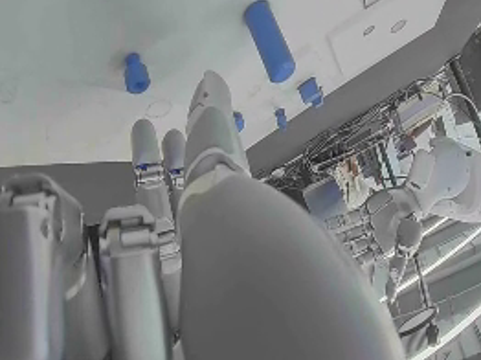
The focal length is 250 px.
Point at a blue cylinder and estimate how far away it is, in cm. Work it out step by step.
Position in the image: (279, 65)
Endpoints: (253, 4), (286, 78)
Apparent span = sqrt((286 - 253)^2 + (78 - 4)^2) = 81 px
Real span ≈ 4.2 cm
Depth = focal length * real span / apparent span = 250 * 4.2 / 81 = 13.0 cm
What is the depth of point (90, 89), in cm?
14.0
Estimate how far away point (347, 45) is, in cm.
23.6
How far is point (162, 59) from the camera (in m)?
0.154
